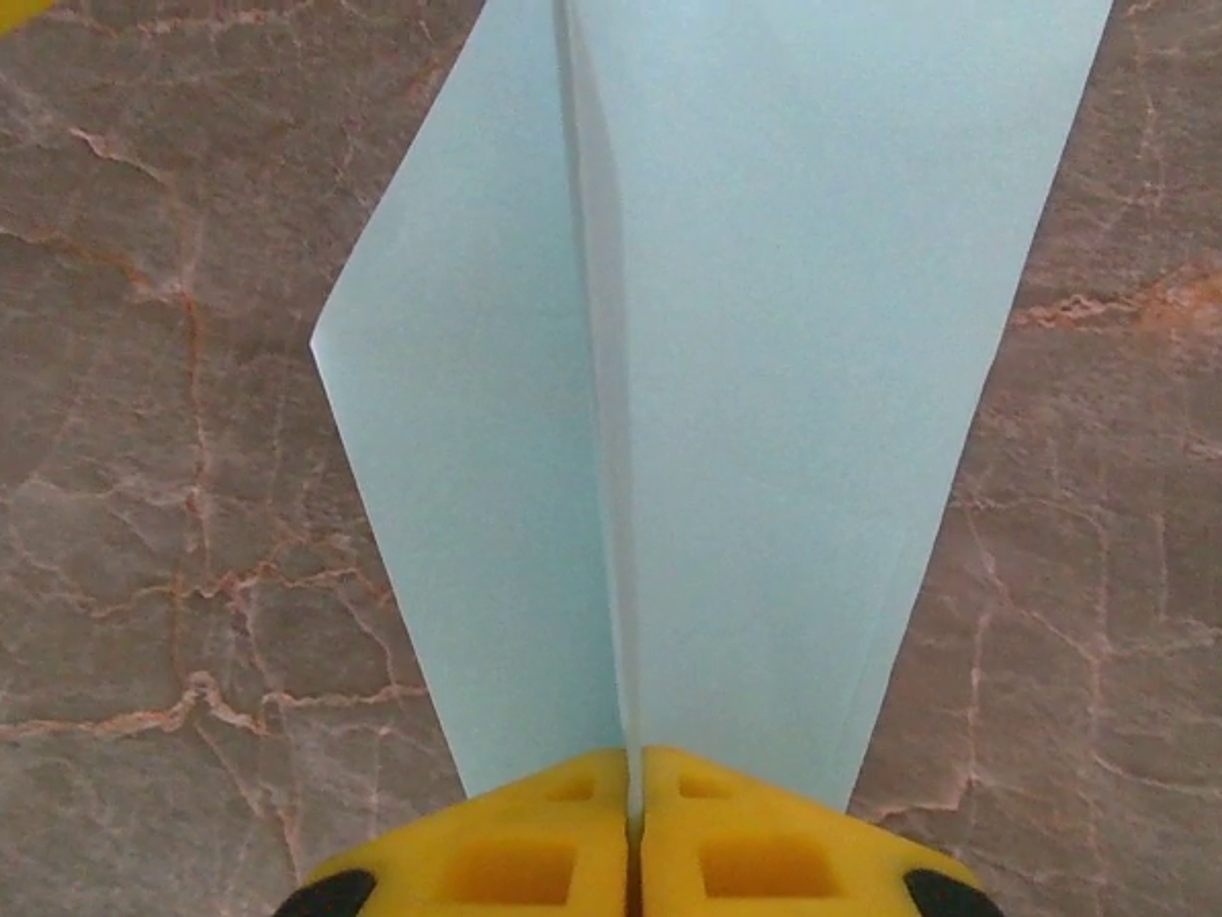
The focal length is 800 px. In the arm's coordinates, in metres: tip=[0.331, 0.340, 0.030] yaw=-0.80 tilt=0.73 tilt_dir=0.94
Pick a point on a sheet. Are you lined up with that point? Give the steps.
Sheet: pixel (774, 310)
Where the gripper would land if it went straight down: (652, 776)
Offset right in the image ≈ 0.019 m
Offset up in the image ≈ 0.064 m
Image right, in the arm's axes = (cos(yaw), sin(yaw)) = (cos(-0.80), sin(-0.80)) = (0.697, -0.717)
Image up, in the arm's axes = (-sin(yaw), cos(yaw)) = (0.717, 0.697)
Move = offset right * image right + offset up * image up = 0.019 * (0.697, -0.717) + 0.064 * (0.717, 0.697) = (0.059, 0.031) m
New position = tip + move = (0.331, 0.340) + (0.059, 0.031) = (0.390, 0.371) m
Distance to move = sqrt(0.059^2 + 0.031^2) = 0.067 m
Lined up (within 0.02 m)? 0.067 >= 0.02, so no
